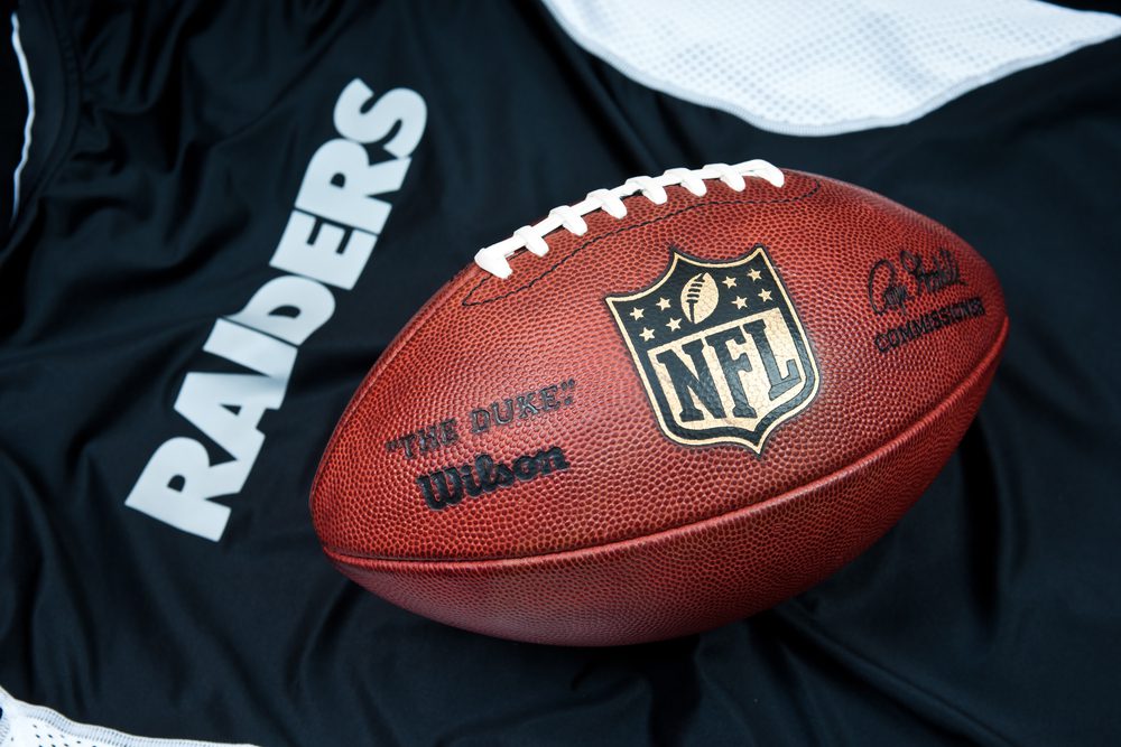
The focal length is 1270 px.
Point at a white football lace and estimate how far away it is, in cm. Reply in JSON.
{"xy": [617, 207], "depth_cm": 49.3}
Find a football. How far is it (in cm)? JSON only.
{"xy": [664, 407], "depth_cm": 45.6}
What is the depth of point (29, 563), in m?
0.589
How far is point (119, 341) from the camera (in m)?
0.650
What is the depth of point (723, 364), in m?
0.458
